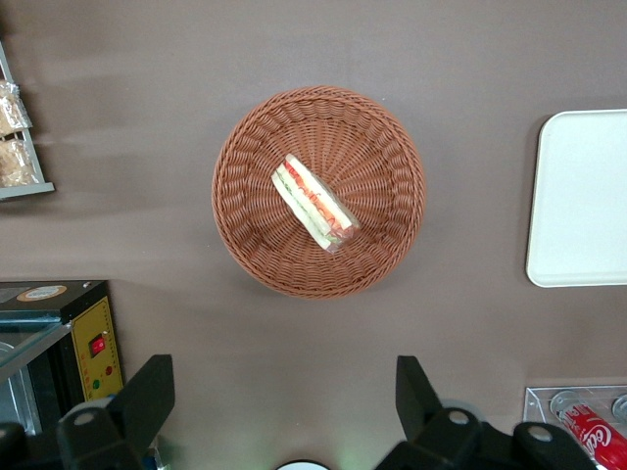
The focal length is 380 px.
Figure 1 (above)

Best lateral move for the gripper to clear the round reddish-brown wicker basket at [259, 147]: right.
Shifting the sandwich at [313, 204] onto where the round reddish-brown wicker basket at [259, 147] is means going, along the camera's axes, 0.078 m to the left, 0.090 m up and 0.067 m forward.
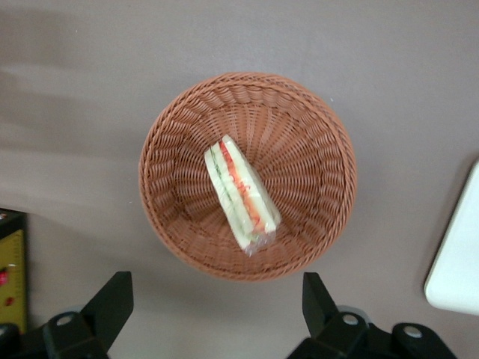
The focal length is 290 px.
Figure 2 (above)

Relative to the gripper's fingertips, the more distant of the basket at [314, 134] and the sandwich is the basket.
